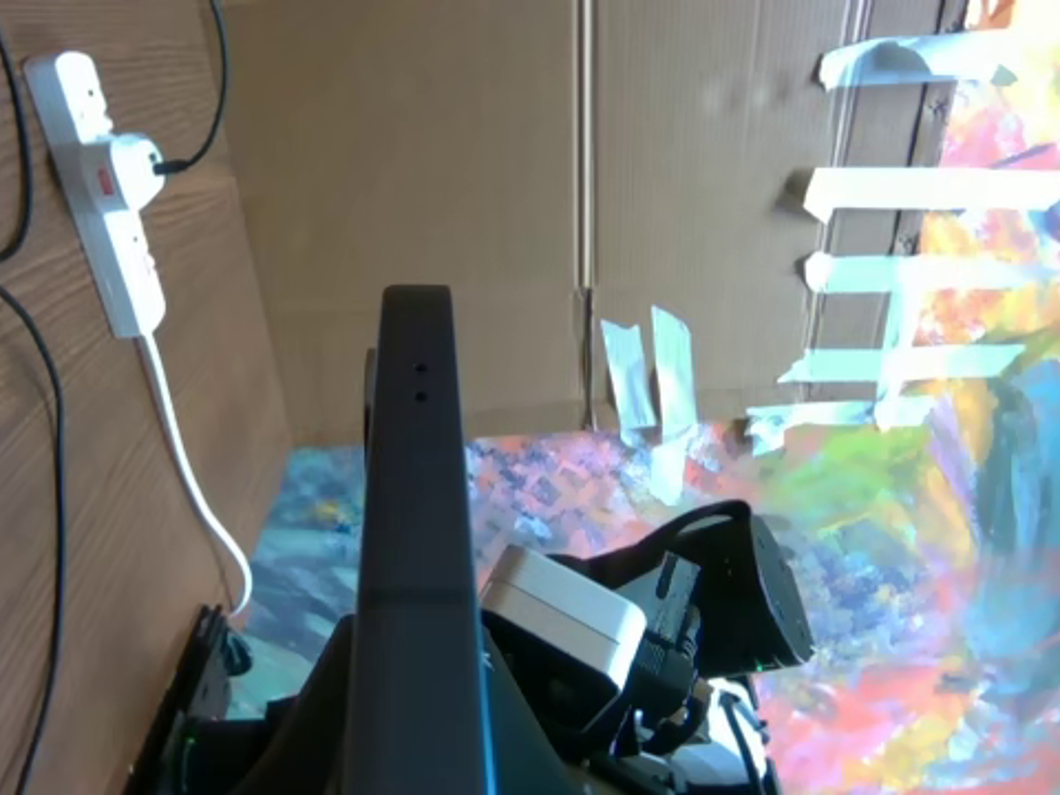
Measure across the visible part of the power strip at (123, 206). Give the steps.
Actual size: about 20.1 cm
Edge pixels: (72, 52), (160, 318)
Apparent size = sqrt((160 - 72)^2 + (318 - 52)^2) = 280 px
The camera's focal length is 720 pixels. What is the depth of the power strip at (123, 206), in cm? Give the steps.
Depth = focal length * actual size / apparent size = 720 * 20.1 / 280 = 51.7 cm
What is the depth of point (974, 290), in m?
0.92
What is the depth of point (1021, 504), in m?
1.06
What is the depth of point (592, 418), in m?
1.02
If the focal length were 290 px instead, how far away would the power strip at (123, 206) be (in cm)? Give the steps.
Depth = focal length * actual size / apparent size = 290 * 20.1 / 280 = 20.8 cm
